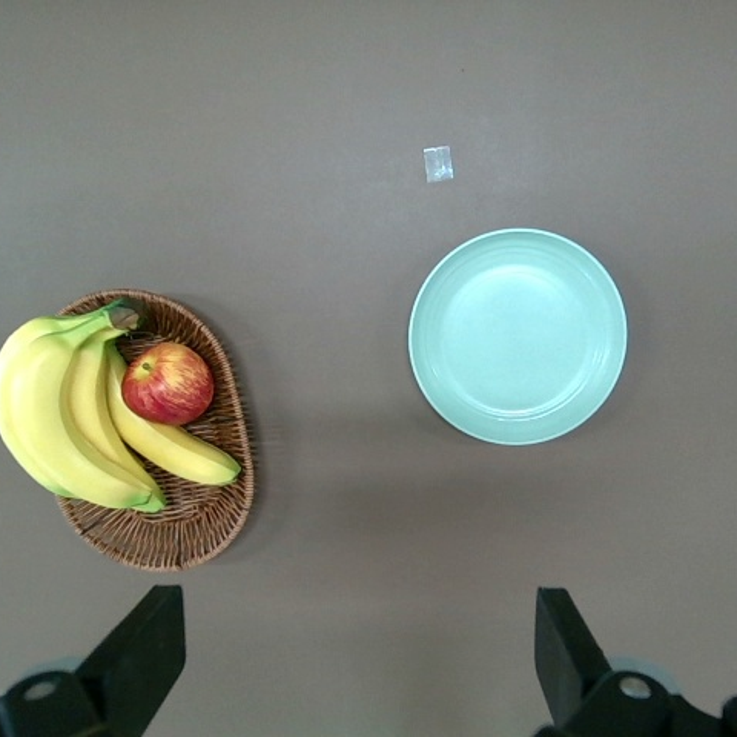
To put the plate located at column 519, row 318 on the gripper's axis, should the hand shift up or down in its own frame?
up
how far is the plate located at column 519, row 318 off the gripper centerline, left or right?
12.2 cm to the right
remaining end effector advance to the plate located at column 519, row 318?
40.2 cm
